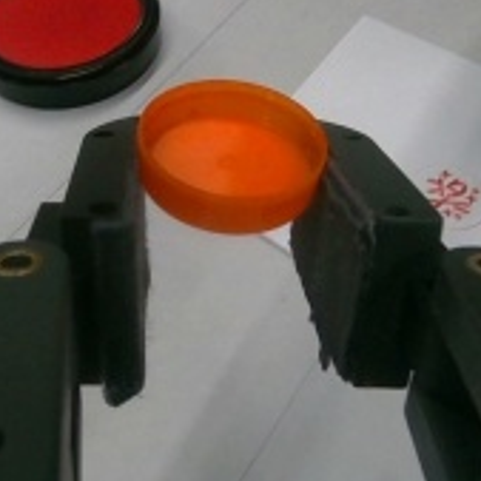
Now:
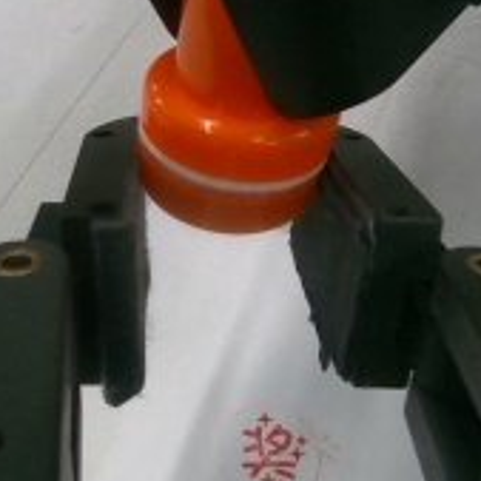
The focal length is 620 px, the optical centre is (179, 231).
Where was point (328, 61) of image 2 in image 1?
moved
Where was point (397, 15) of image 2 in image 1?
moved
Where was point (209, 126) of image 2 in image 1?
moved
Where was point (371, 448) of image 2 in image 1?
out of view
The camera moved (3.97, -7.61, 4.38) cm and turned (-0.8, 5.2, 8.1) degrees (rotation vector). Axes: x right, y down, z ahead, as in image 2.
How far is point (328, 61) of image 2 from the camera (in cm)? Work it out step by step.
Match in image 1: it moved, so can't triangulate
Depth by eye ≈ 6.7 cm
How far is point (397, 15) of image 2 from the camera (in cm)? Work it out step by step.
Match in image 1: it moved, so can't triangulate
Depth by eye ≈ 6.6 cm
